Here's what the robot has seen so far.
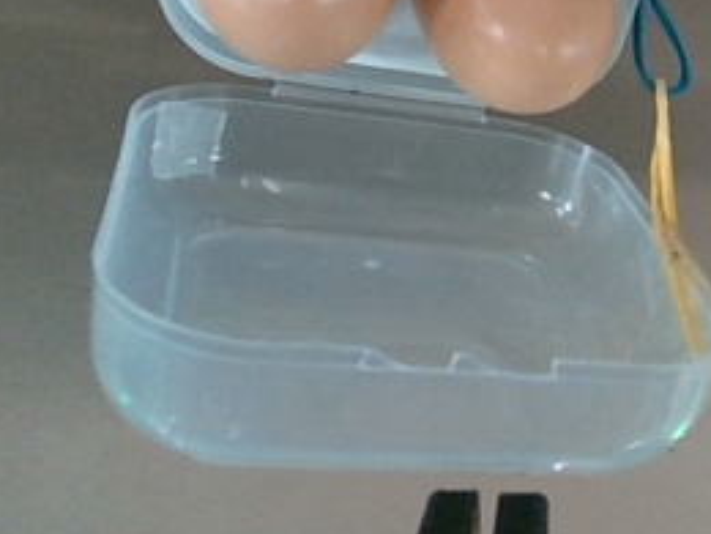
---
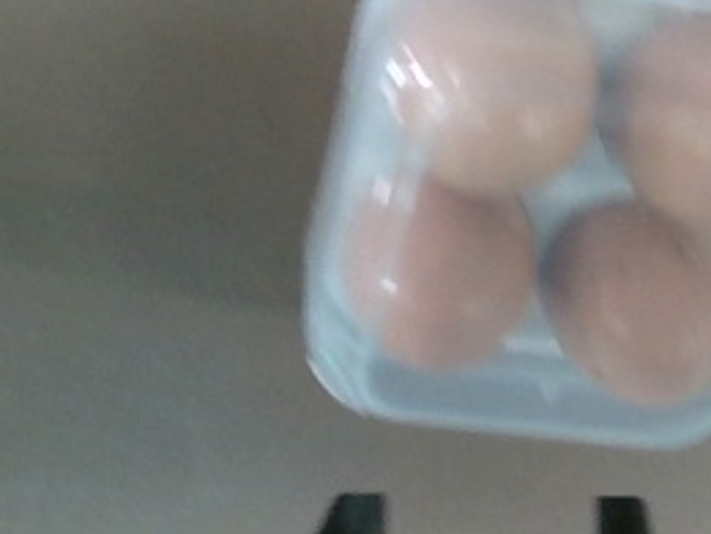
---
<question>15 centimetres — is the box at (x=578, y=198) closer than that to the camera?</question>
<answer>no</answer>
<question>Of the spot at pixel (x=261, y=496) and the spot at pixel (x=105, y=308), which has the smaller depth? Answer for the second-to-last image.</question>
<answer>It's the spot at pixel (x=105, y=308).</answer>
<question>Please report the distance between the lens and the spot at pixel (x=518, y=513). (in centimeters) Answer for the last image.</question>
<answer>The spot at pixel (x=518, y=513) sits about 33.7 centimetres away.</answer>
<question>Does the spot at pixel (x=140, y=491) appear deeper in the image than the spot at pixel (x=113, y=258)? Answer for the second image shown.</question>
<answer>yes</answer>
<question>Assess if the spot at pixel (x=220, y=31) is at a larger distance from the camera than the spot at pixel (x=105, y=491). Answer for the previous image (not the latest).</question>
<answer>no</answer>
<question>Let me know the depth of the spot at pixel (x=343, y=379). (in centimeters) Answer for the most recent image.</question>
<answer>About 24.9 centimetres from the camera.</answer>
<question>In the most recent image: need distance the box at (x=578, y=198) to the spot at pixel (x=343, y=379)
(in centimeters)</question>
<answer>About 6.7 centimetres apart.</answer>
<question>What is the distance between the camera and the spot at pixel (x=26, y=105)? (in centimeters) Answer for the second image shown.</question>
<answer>Maybe 25.3 centimetres.</answer>
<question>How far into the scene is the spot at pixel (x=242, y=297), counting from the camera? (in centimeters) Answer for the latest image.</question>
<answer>Its depth is about 28.6 centimetres.</answer>
